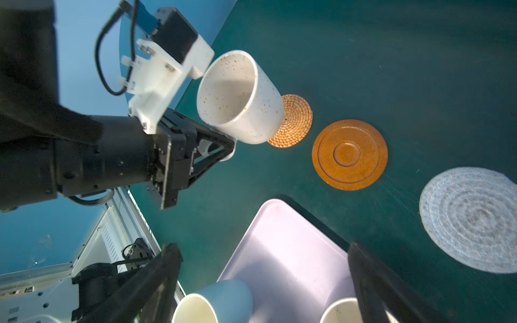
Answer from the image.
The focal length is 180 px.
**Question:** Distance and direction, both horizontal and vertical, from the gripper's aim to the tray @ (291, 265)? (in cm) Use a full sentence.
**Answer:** The sideways and vertical offset from the gripper's axis to the tray is 5.5 cm right and 20.1 cm down.

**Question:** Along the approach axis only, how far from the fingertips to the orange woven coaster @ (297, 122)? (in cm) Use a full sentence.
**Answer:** The forward distance from the fingertips along the gripper's pointing direction to the orange woven coaster @ (297, 122) is 27.4 cm.

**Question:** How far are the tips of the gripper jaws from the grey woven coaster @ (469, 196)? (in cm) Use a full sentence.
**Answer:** The grey woven coaster @ (469, 196) is located 29.0 cm from the end effector's fingertips.

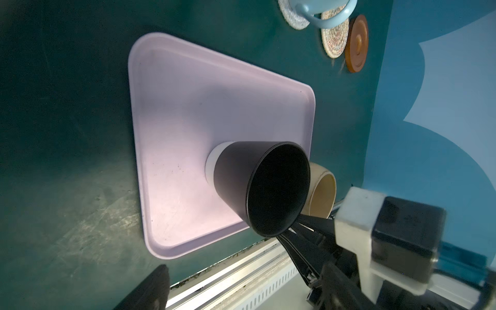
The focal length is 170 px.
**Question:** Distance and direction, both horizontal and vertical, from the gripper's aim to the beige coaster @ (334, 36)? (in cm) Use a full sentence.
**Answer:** The sideways and vertical offset from the gripper's axis to the beige coaster @ (334, 36) is 18.5 cm right and 15.3 cm up.

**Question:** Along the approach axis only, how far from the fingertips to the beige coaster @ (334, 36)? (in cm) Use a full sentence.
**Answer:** The forward distance from the fingertips along the gripper's pointing direction to the beige coaster @ (334, 36) is 35.7 cm.

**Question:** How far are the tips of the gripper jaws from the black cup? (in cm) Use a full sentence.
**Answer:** The black cup is located 9.2 cm from the end effector's fingertips.

